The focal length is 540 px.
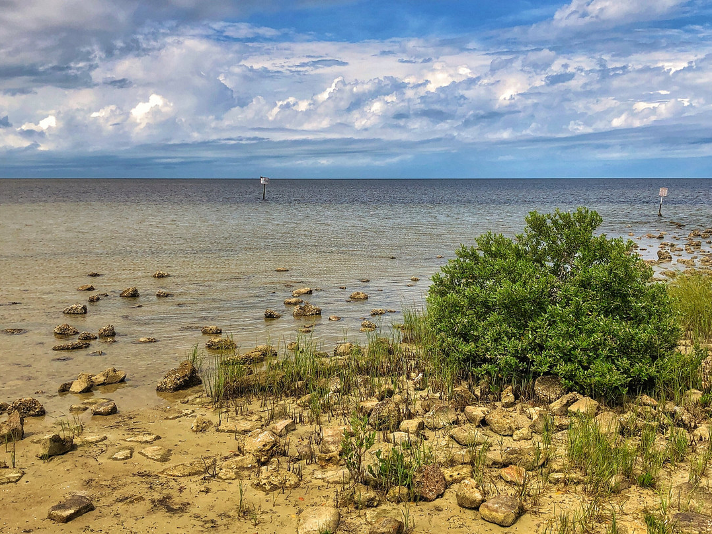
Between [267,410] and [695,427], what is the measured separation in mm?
5641

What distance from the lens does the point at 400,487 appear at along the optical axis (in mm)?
5574

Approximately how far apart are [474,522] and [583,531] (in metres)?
0.96

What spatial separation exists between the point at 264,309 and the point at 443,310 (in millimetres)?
7658

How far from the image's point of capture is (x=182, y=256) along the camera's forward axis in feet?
84.8

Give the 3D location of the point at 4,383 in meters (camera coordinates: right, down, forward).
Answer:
(-6.20, 2.06, 9.58)

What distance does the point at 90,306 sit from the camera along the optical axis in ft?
51.1

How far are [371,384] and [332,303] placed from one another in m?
7.70

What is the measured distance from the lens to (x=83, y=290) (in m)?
17.7

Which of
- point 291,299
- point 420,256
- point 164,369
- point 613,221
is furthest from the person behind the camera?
point 613,221

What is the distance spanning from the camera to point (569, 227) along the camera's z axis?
9190 mm

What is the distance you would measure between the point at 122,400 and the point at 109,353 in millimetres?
2908

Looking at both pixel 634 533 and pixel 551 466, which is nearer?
pixel 634 533

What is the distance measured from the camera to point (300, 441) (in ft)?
22.6

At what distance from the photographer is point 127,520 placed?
5276 millimetres

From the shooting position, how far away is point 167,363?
1077 cm

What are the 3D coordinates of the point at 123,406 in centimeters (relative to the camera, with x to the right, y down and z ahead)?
(-370, 222, 866)

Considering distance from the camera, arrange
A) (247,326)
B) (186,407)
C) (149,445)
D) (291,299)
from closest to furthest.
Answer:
1. (149,445)
2. (186,407)
3. (247,326)
4. (291,299)

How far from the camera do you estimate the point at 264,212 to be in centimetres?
6106

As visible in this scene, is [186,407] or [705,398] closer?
[705,398]

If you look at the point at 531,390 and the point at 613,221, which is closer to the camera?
the point at 531,390

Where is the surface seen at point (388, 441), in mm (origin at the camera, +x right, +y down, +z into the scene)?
(399, 2155, 6703)

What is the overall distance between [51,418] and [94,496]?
118 inches
